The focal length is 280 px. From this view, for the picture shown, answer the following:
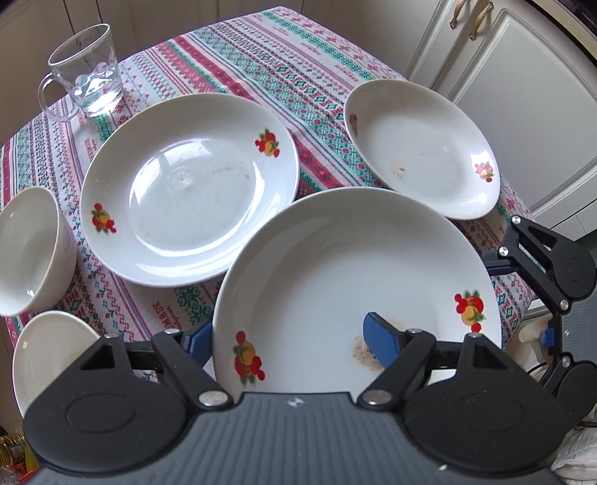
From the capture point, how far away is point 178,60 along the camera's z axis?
11.28 inches

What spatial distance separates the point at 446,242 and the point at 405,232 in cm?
2.8

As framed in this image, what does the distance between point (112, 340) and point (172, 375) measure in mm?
33

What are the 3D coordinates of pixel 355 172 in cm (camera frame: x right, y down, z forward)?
(5.5, -7.3, 24.7)

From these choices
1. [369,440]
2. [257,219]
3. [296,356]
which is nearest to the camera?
[369,440]

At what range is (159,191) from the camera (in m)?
0.217

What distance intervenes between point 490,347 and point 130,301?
22.6 centimetres

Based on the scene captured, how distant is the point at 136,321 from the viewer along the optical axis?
182 millimetres

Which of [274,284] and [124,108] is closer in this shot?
[274,284]

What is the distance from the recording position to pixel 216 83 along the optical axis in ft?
0.895

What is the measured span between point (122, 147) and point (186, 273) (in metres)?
0.143

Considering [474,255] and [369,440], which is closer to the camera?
[369,440]

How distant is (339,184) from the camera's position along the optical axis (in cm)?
24.0

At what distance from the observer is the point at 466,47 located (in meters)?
0.502

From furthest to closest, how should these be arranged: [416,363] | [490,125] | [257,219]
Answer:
[490,125] > [257,219] > [416,363]

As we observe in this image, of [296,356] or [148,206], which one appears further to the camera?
[148,206]

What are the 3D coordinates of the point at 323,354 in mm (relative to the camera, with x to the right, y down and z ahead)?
(16, 58, 149)

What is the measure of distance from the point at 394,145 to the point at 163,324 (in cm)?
26.8

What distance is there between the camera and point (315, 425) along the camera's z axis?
2.01 inches

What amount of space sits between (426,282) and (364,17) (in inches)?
38.52

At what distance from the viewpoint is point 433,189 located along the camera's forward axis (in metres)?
0.247

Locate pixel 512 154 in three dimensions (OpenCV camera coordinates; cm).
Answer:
(64.4, -28.7, 60.1)

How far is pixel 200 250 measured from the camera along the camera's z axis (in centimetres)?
20.5
